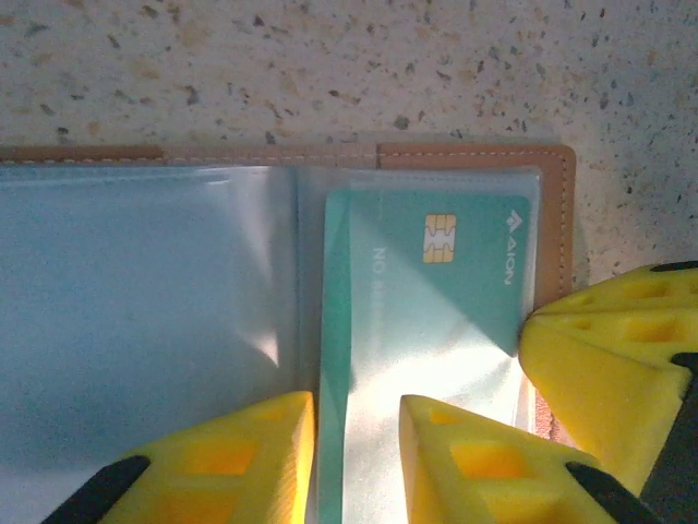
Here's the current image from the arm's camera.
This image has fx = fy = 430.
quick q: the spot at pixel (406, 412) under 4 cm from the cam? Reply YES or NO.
NO
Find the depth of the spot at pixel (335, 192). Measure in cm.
Its depth is about 8.7 cm.
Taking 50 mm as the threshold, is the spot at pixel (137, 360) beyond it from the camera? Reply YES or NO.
YES
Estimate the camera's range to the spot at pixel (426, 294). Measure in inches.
That's 3.8 in.
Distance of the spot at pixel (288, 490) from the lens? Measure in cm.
I'd say 6.4 cm.
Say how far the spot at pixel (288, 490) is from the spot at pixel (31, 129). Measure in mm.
~77 mm
